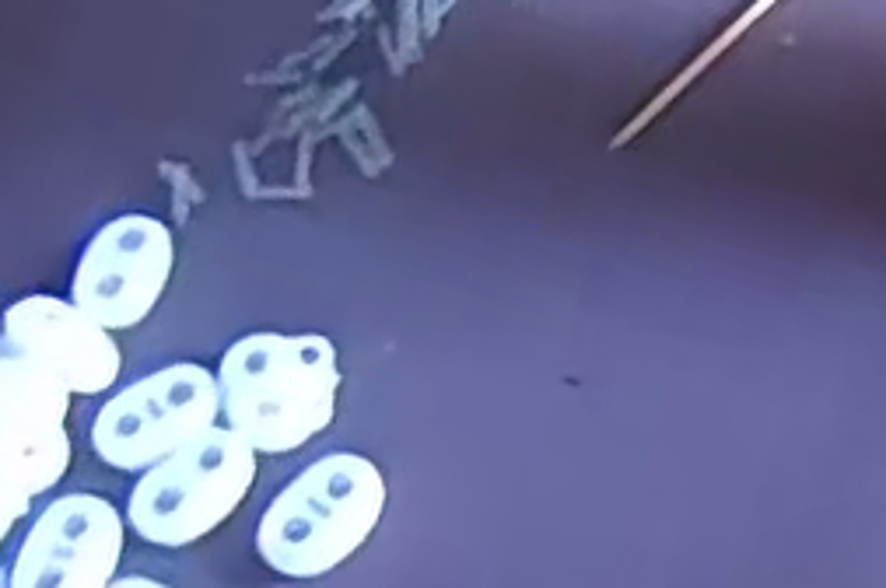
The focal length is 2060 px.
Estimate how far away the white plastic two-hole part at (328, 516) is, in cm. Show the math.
Edge pixels: (267, 566), (376, 466)
Actual size: about 2.5 cm
Size in the image = sqrt((376 - 267)^2 + (566 - 466)^2) = 148 px
Depth = focal length * actual size / size in the image = 2060 * 2.5 / 148 = 34.8 cm
